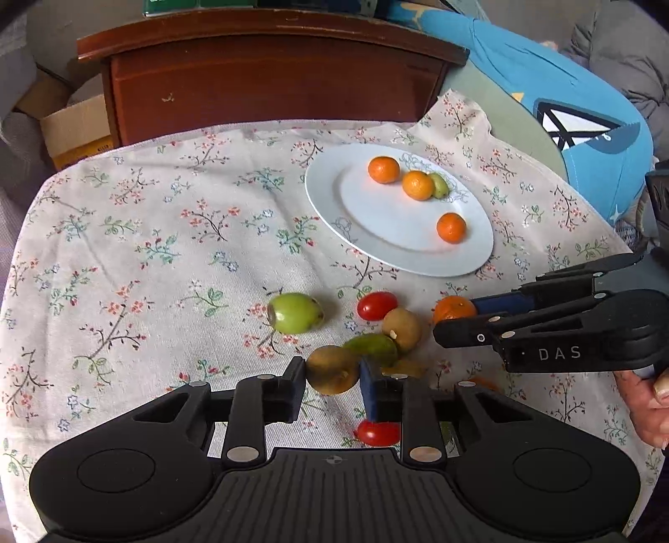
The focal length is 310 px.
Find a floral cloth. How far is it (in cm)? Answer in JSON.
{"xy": [151, 257], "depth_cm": 21.8}
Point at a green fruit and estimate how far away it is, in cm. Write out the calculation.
Location: (291, 312)
Opposite edges: (267, 313), (323, 313)
Span in the image = 323 - 267 = 56 px
Actual span ~ 3.6 cm
Depth = focal length * actual span / span in the image = 310 * 3.6 / 56 = 19.9 cm
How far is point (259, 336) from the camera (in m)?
0.201
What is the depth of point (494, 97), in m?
0.328
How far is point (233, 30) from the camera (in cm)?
21.6
